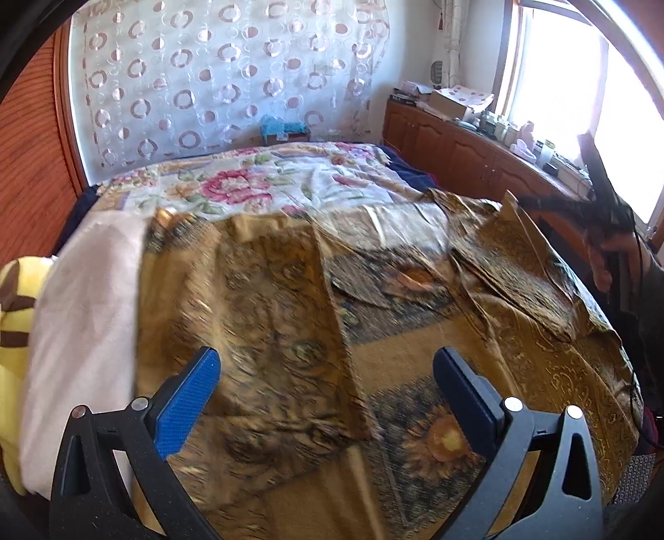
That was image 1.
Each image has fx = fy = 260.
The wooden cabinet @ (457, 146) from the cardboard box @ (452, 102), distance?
12.9 inches

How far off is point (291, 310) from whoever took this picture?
7.1 inches

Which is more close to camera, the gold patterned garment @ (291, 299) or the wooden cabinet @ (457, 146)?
The gold patterned garment

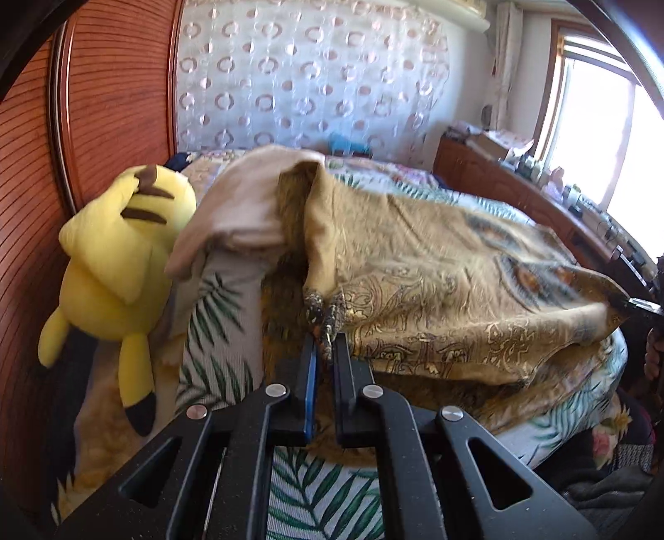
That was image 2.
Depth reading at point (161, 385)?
12.4 inches

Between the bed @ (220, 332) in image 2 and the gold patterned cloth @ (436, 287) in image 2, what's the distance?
6.0 inches

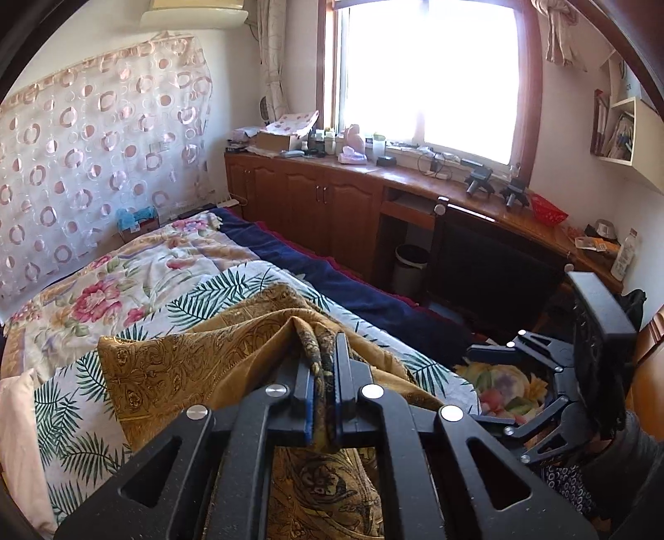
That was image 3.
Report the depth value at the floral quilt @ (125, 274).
31.6 inches

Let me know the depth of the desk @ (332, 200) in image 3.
54.3 inches

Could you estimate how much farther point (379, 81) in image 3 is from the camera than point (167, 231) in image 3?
6.8 inches

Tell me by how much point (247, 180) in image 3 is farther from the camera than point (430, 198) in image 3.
29.2 inches

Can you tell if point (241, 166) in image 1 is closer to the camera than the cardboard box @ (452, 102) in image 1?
Yes

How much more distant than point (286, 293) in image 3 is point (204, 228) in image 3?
30.0 inches

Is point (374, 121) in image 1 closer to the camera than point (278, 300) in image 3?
No

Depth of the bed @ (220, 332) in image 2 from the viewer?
6.4 inches

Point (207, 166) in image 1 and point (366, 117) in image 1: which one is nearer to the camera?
Point (207, 166) in image 1

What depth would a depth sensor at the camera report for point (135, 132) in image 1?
43.6 inches

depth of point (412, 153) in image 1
62.9 inches

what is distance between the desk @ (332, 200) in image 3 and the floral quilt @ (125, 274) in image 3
43.6 inches

